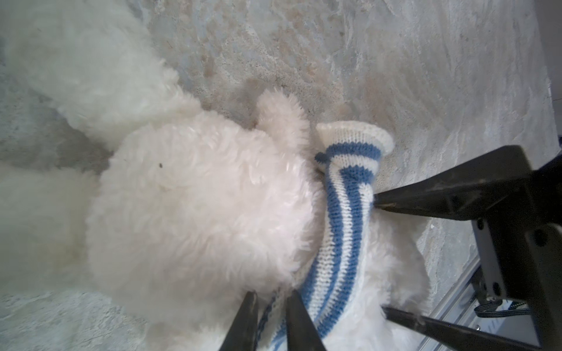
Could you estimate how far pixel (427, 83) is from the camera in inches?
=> 10.0
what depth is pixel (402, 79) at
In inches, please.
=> 9.4
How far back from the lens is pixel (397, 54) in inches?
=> 9.2
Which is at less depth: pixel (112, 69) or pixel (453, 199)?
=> pixel (112, 69)
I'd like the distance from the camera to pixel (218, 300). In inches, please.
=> 3.5
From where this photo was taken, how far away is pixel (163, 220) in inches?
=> 3.4
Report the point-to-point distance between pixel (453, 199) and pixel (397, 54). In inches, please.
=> 7.3
